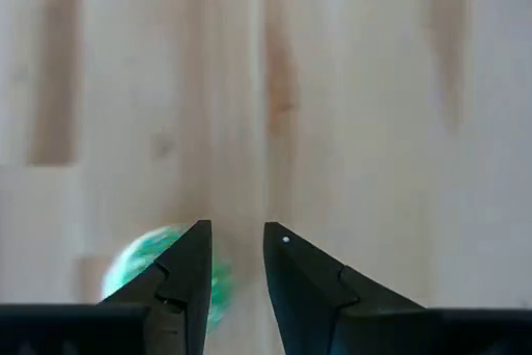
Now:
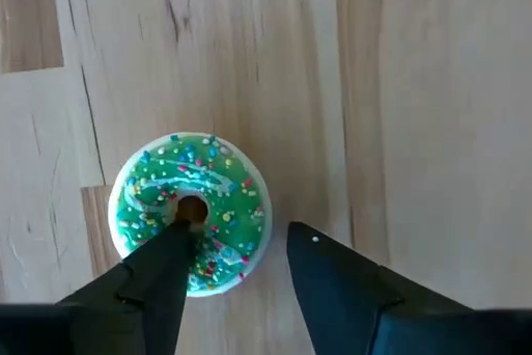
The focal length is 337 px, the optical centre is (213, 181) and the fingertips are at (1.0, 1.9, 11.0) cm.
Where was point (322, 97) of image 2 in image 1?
[255, 202]
